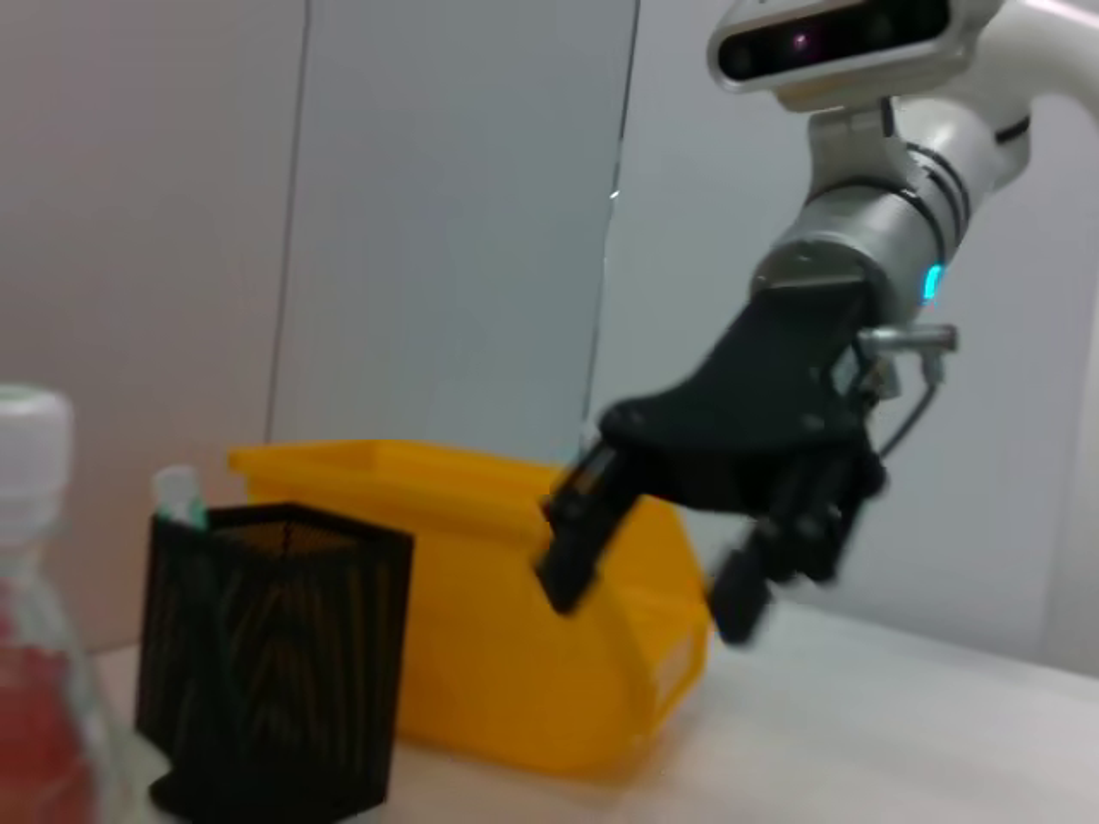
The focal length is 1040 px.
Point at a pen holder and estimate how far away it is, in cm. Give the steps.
Position in the image: (277, 608)
Edge pixels: (141, 656), (399, 676)
Span in pixels = √((399 − 141)² + (676 − 656)²) = 259 px
True span ≈ 9.6 cm
Depth = focal length × true span / span in pixels = 1040 × 9.6 / 259 = 38.5 cm
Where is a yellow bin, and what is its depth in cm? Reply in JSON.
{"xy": [509, 682], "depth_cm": 46.4}
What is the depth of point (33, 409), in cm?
14.2
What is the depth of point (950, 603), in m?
0.843
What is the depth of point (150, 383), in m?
0.552
